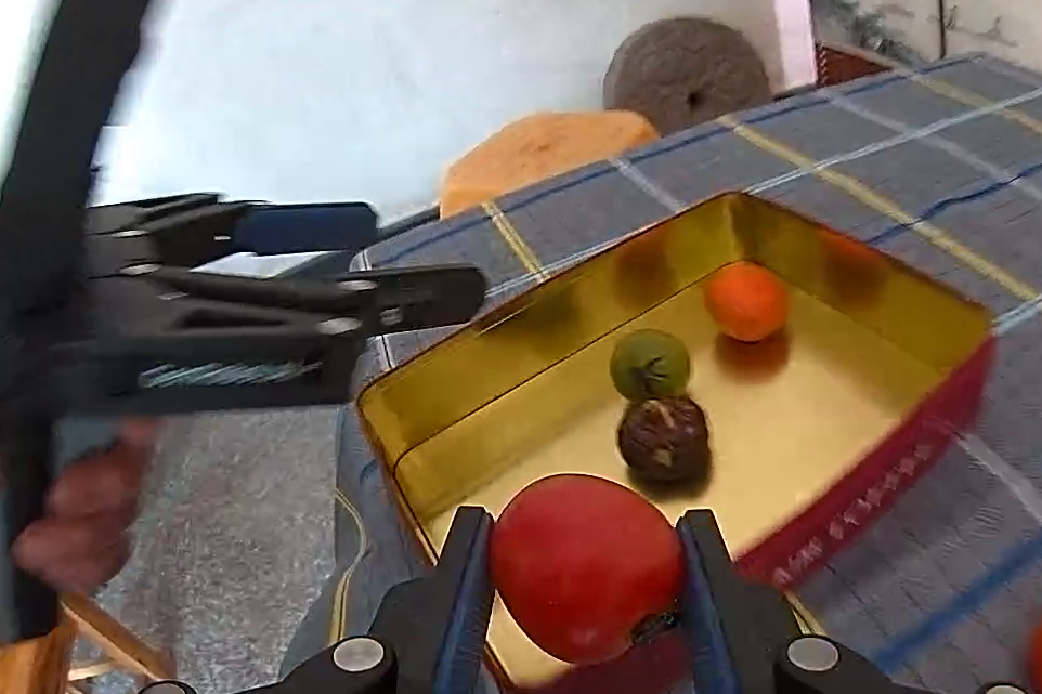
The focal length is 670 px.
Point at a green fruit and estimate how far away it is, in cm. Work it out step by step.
Location: (651, 363)
Endpoints: (610, 371), (689, 358)
Span in pixels = sqrt((689 - 610)**2 + (371 - 358)**2) = 80 px
True span ~ 3.6 cm
Depth = focal length * true span / span in pixels = 670 * 3.6 / 80 = 30.1 cm
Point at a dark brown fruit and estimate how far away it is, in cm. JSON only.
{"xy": [662, 441], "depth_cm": 26.9}
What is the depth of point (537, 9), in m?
1.495
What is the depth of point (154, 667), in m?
0.876
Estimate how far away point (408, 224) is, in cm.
169.6
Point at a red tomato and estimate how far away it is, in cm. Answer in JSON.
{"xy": [589, 565], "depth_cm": 10.5}
